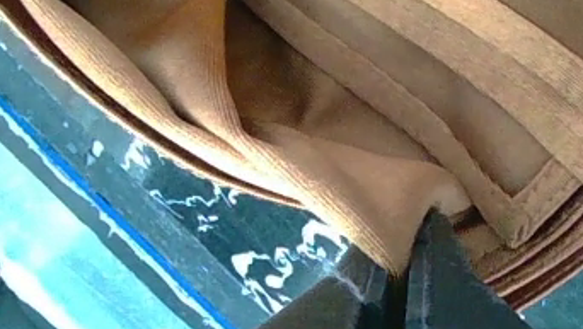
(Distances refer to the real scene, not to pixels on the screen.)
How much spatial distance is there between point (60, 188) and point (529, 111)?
361 mm

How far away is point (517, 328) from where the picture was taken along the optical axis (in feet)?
0.268

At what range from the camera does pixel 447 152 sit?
13.9cm

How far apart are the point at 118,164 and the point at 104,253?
5.37 inches

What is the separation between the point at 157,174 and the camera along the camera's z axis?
0.332 metres

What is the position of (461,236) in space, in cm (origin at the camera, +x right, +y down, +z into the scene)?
(3.4, 1.4, 14.5)

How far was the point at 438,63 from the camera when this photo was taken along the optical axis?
13.4 cm

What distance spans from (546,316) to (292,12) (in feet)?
0.363

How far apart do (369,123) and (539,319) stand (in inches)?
3.55

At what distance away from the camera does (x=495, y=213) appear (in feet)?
0.454

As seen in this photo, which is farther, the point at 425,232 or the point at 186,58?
the point at 186,58

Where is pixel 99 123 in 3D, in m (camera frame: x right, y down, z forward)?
(-0.080, -0.018, 0.339)

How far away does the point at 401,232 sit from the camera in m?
0.125

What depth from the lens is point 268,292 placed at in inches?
13.30

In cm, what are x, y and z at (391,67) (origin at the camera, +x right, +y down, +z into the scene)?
(1.9, -1.9, 14.2)

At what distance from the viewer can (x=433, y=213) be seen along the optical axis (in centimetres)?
13.6

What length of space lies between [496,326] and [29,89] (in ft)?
1.108

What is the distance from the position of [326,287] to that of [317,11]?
0.211 ft

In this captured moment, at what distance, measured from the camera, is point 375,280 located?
0.341 feet
